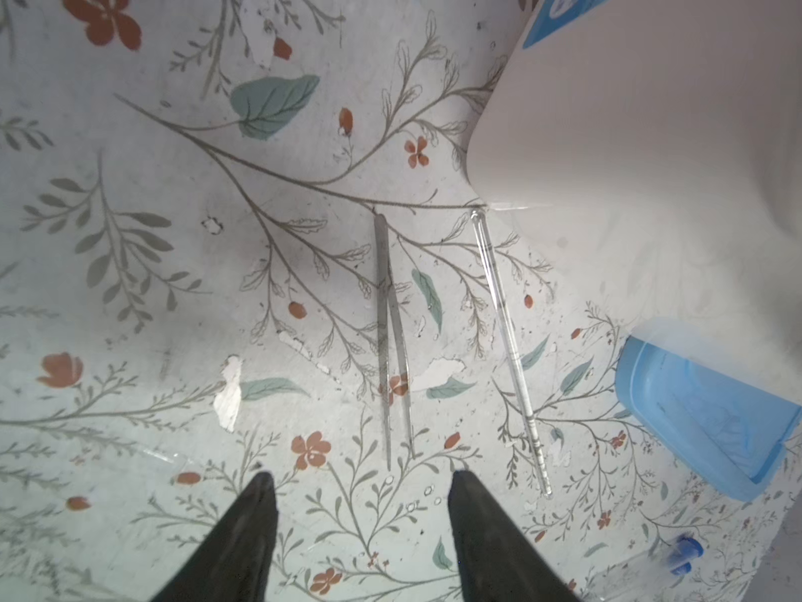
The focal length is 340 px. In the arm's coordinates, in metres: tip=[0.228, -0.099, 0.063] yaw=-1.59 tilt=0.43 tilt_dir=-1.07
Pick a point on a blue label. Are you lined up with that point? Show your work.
Blue label: at (551, 23)
Where the gripper would land: (312, 386)
Error right in the image: about 0.086 m
Error up in the image: about 0.132 m
Image right, in the arm's axes = (cos(yaw), sin(yaw)) = (cos(-1.59), sin(-1.59)) = (-0.019, -1.000)
Image up, in the arm's axes = (-sin(yaw), cos(yaw)) = (1.000, -0.019)
Move = error right * image right + error up * image up = 0.086 * (-0.019, -1.000) + 0.132 * (1.000, -0.019) = (0.130, -0.089) m
New position = tip + move = (0.228, -0.099) + (0.130, -0.089) = (0.358, -0.188) m
Length of the move = sqrt(0.130^2 + (-0.089)^2) = 0.158 m
Lined up (within 0.02 m)? 0.158 >= 0.02, so no
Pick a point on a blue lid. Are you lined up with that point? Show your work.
Blue lid: at (721, 423)
Where the gripper would land: (312, 386)
Error right in the image: about 0.350 m
Error up in the image: about -0.098 m
Image right, in the arm's axes = (cos(yaw), sin(yaw)) = (cos(-1.59), sin(-1.59)) = (-0.019, -1.000)
Image up, in the arm's axes = (-sin(yaw), cos(yaw)) = (1.000, -0.019)
Move = error right * image right + error up * image up = 0.350 * (-0.019, -1.000) + (-0.098) * (1.000, -0.019) = (-0.105, -0.348) m
New position = tip + move = (0.228, -0.099) + (-0.105, -0.348) = (0.123, -0.447) m
Length of the move = sqrt((-0.105)^2 + (-0.348)^2) = 0.363 m
Lined up (within 0.02 m)? 0.363 >= 0.02, so no
